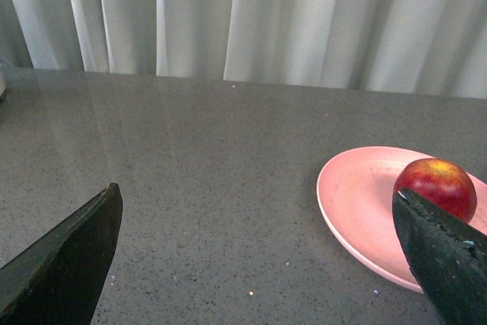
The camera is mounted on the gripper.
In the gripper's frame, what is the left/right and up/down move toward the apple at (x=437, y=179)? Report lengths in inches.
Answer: Right: 8.6in and down: 6.2in
